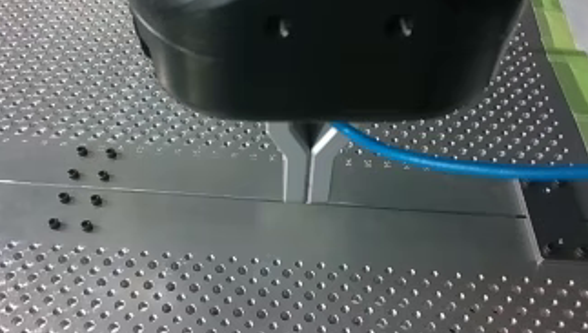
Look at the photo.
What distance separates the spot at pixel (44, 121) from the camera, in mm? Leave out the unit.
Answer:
589
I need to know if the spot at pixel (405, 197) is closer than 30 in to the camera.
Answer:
Yes.
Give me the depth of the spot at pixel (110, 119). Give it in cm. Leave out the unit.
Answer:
59.8
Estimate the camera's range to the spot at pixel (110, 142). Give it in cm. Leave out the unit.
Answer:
57.6
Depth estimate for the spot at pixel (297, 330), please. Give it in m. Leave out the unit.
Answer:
0.463
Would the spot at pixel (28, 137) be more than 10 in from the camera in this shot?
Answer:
Yes.
